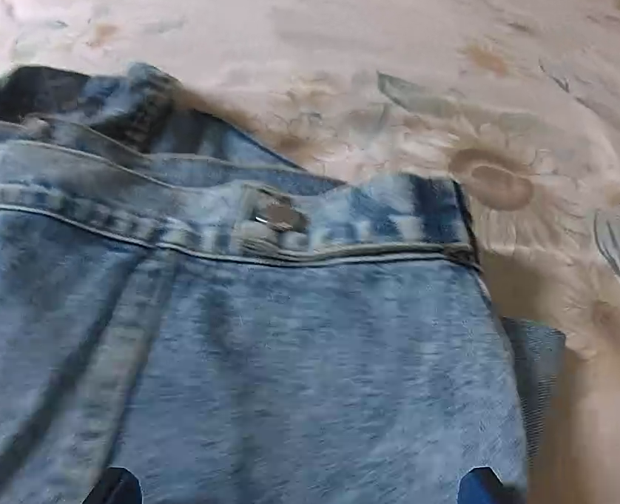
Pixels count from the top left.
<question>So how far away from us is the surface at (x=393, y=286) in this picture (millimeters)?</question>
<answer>166 mm</answer>
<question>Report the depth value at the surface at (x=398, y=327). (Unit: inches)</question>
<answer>6.2 in</answer>
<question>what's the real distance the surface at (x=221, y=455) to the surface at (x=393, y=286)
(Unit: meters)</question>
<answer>0.085 m</answer>
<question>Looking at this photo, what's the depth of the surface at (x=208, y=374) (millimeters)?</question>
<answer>145 mm</answer>
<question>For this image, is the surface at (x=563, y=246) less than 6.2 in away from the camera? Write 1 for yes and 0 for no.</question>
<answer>0</answer>
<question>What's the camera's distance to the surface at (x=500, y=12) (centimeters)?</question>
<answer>50.8 cm</answer>
